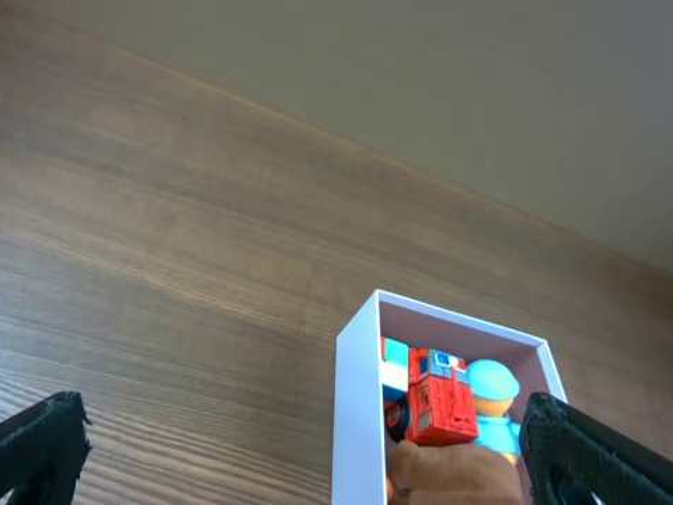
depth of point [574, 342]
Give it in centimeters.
~63.1 cm
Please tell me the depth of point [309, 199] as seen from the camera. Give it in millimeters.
~597 mm
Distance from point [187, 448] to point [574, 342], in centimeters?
~52.1 cm
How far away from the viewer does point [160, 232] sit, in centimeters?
~46.9 cm
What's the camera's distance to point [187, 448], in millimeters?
~349 mm
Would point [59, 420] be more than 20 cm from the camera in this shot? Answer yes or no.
no
